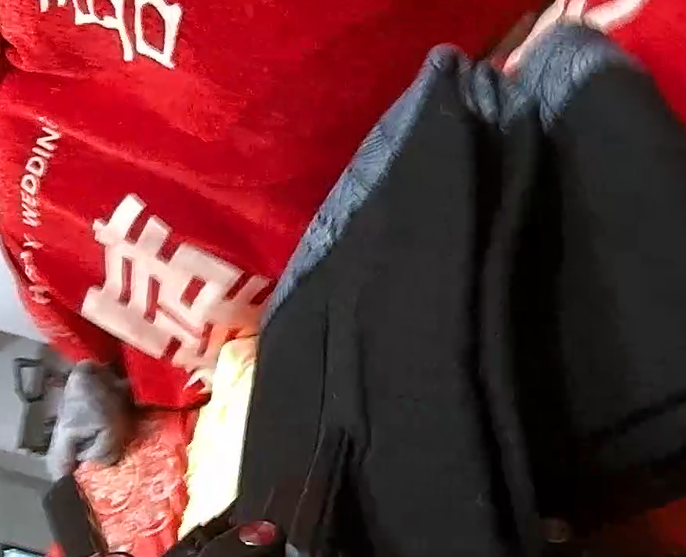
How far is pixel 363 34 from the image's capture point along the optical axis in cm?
31.0

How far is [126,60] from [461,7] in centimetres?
33.8

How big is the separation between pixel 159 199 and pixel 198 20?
26.1cm

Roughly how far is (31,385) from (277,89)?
1.609 metres

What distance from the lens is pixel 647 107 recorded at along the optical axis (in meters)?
0.103

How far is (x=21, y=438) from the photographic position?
241.2 cm

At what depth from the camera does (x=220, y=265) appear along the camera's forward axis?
588 millimetres

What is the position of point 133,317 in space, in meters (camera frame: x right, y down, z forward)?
(-0.345, 0.057, 0.735)

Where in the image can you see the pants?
(493, 334)

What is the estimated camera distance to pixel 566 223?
115 millimetres

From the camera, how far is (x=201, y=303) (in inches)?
25.51

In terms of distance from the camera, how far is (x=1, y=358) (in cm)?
251.8

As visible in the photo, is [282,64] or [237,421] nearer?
[282,64]

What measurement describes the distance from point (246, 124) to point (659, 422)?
0.396 m

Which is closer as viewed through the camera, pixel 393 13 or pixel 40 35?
pixel 393 13

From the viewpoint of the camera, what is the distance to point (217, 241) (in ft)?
1.845

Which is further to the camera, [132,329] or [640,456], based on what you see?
[132,329]

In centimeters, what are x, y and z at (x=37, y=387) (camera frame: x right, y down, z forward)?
(-111.3, 35.7, 145.3)
